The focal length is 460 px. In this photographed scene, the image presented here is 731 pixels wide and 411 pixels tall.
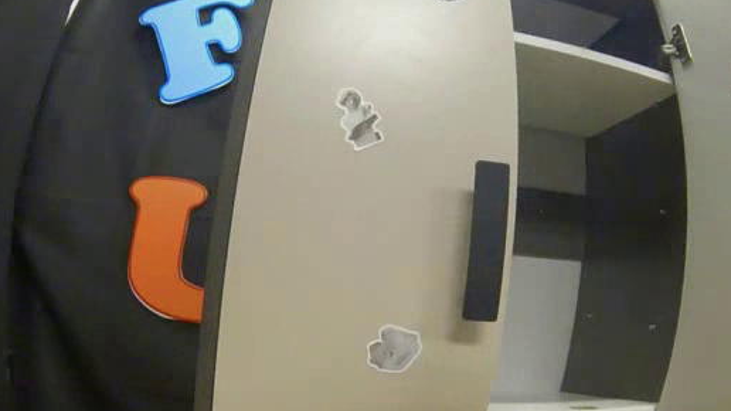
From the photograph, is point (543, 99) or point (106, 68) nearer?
point (543, 99)

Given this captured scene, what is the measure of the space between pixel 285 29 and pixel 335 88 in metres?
0.083

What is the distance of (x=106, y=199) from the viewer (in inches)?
30.59

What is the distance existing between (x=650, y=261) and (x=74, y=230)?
37.08 inches

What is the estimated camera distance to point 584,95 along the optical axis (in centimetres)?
51.5

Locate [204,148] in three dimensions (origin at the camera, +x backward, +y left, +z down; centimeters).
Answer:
(-84.3, 31.3, -13.2)

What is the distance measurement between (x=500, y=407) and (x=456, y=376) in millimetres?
157

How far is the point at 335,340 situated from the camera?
0.349m

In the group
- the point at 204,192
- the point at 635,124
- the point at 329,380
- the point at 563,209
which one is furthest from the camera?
the point at 204,192

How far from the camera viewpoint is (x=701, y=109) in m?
0.386

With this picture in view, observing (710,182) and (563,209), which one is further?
(563,209)

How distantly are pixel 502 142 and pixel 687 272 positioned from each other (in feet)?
0.880

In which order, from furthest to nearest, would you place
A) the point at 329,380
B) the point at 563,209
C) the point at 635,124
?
the point at 563,209, the point at 635,124, the point at 329,380

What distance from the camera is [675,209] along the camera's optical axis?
44.6cm

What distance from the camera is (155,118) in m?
0.835

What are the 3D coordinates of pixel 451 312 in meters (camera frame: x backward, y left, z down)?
(-0.359, -0.072, 0.099)

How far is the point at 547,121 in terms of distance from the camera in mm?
631

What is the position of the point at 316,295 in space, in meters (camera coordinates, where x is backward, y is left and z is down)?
(-0.353, 0.039, 0.081)

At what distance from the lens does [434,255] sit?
365 mm

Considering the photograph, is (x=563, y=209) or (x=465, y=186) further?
(x=563, y=209)

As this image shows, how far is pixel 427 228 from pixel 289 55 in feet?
0.682

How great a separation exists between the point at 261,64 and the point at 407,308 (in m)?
0.267

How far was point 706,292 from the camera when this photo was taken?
0.371 m
